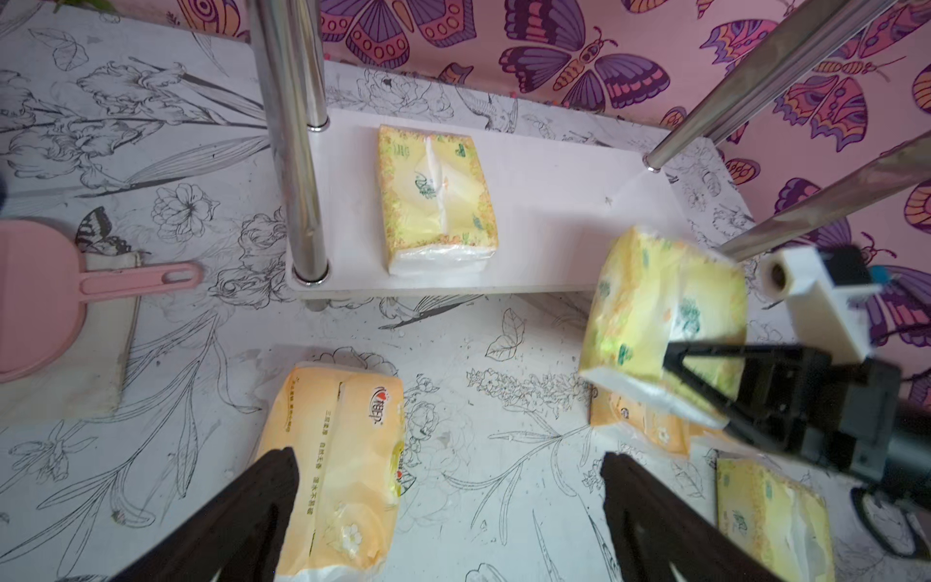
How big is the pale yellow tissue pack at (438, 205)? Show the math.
Actual span ≈ 12.7 cm
Edges: (432, 133), (444, 272)
Apparent span = √((444 − 432)² + (272 − 133)²) = 140 px
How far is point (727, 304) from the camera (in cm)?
25.5
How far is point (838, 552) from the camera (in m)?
0.381
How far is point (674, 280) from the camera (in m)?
0.254
